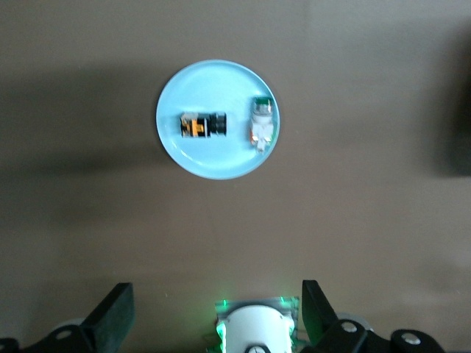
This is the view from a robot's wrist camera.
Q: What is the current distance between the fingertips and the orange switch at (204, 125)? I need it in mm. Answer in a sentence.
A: The separation between the fingertips and the orange switch at (204, 125) measures 287 millimeters.
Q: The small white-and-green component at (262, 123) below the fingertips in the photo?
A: No.
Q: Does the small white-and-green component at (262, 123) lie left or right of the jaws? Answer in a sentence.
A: The side of the gripper that the small white-and-green component at (262, 123) is on is the right.
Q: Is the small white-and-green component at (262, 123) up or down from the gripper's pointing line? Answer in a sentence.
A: To aim directly at the small white-and-green component at (262, 123), the end effector must shift, in its own frame, up.
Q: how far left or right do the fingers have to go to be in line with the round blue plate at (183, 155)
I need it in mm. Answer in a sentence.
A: For the fingers to line up with the round blue plate at (183, 155), the hand should shift 79 millimeters left.
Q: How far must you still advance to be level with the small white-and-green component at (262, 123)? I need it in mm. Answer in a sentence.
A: The fingertips would draw even with the small white-and-green component at (262, 123) after a forward move of 264 millimeters.
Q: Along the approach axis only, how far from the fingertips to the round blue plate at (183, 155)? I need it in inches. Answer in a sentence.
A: Along where the gripper points, the separation between its tips and the round blue plate at (183, 155) is 12.3 inches.
